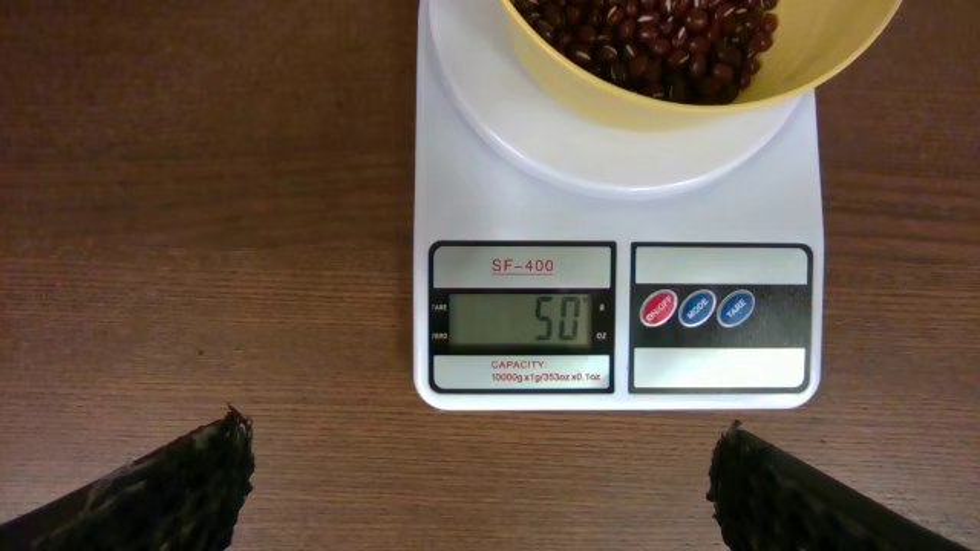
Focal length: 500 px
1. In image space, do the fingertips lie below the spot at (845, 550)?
No.
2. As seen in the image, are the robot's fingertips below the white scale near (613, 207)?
Yes.
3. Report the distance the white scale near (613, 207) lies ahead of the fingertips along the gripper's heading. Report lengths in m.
0.105 meters from the fingertips.
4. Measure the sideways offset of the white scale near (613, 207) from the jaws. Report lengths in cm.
4.6 centimeters to the right, approximately.
